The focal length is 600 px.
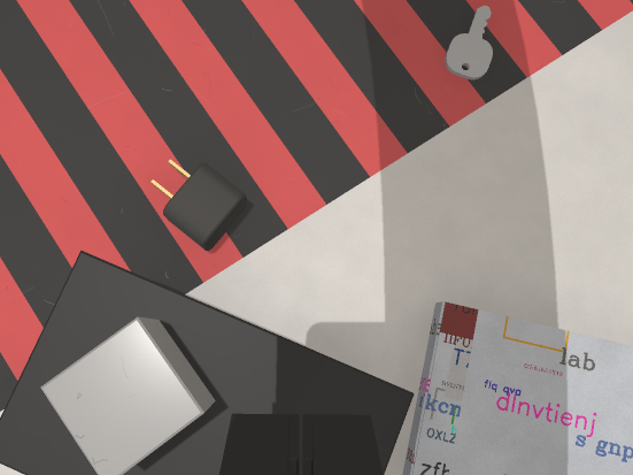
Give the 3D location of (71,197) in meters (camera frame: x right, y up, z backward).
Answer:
(-0.122, 0.020, -0.293)

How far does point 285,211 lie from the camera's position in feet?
0.98

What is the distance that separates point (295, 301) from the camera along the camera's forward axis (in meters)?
0.29

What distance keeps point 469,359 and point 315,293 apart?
77mm

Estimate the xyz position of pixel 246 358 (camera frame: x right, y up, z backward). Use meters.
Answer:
(-0.023, -0.039, -0.193)

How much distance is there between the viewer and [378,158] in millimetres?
308

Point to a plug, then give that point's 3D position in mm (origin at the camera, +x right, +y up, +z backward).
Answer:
(203, 205), at (-51, 15, -270)

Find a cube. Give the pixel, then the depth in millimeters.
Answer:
(128,397), 158 millimeters

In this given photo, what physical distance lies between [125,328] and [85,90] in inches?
7.35

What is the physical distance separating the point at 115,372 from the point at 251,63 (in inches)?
7.84

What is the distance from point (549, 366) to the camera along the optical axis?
0.28 metres

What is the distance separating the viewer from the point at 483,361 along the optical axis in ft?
0.92

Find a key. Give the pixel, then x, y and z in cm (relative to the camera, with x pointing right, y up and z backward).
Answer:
(471, 48), at (8.0, 9.8, -31.7)

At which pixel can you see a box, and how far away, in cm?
(219, 361), 19.2 cm

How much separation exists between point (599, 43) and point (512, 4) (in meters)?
0.05

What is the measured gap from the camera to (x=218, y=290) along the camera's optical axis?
0.29 m

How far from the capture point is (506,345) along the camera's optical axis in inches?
11.11

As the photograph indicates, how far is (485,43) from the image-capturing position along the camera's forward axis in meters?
0.32
